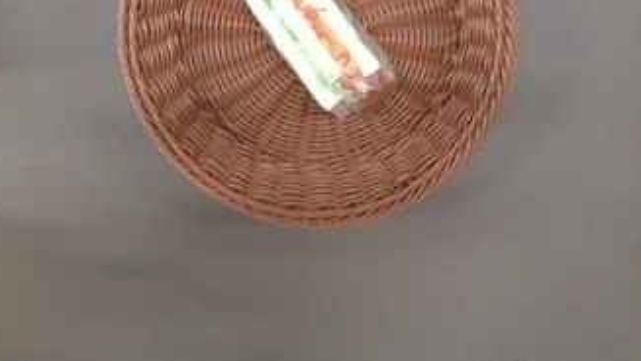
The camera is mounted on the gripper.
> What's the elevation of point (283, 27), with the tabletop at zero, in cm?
9.0 centimetres.
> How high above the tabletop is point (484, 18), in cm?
4.3 centimetres.
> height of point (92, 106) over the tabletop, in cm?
0.0 centimetres.
